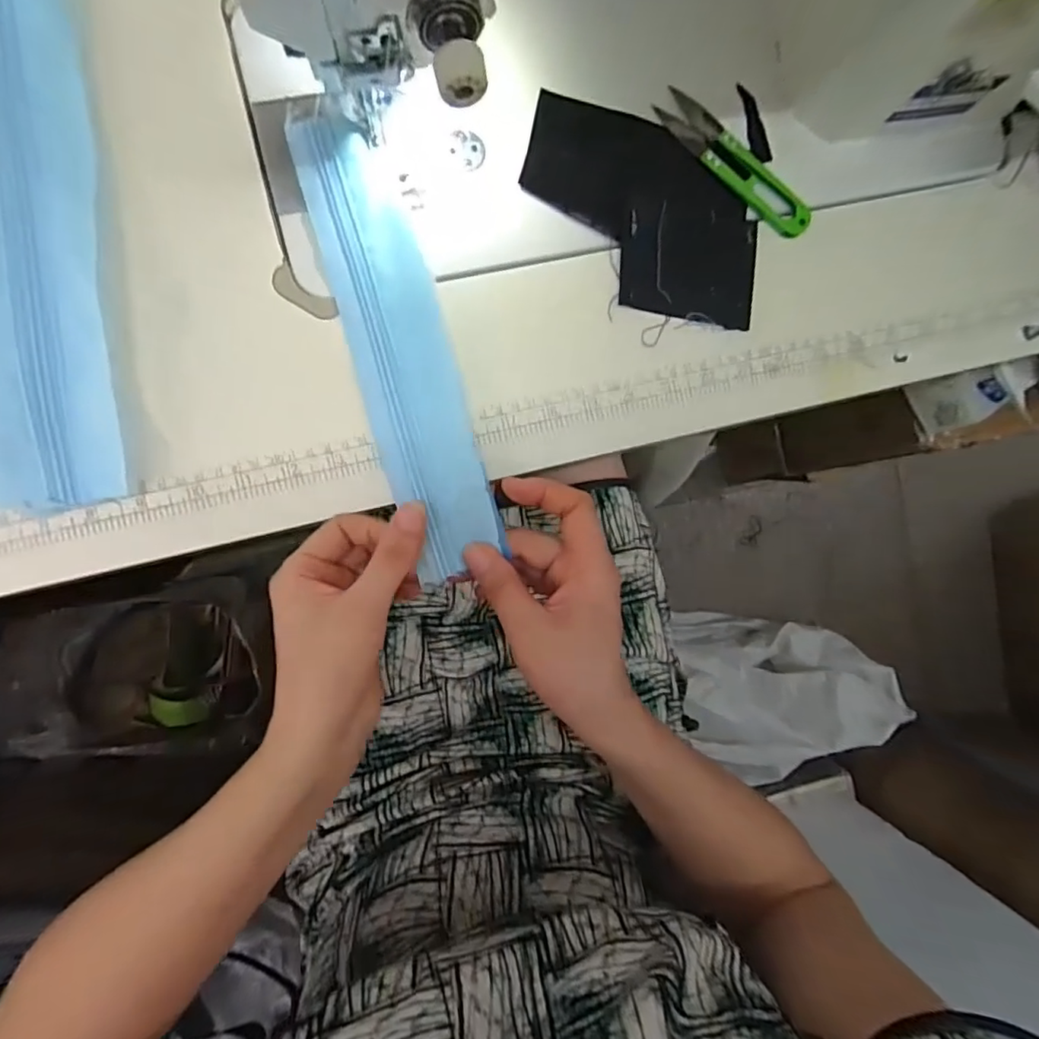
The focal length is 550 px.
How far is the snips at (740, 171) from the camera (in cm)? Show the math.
Opposite edges: (669, 91), (808, 228)
Physical span ≈ 12.1 cm
Apparent span = √((808 − 669)² + (228 − 91)²) = 195 px
Distance = focal length × physical span ÷ apparent span = 550 × 12.1 ÷ 195 = 34.1 cm
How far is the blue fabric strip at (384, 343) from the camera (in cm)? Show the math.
Opposite edges: (325, 104), (463, 567)
Physical span ≈ 27.7 cm
Apparent span = √((463 − 325)² + (567 − 104)²) = 483 px
Distance = focal length × physical span ÷ apparent span = 550 × 27.7 ÷ 483 = 31.5 cm
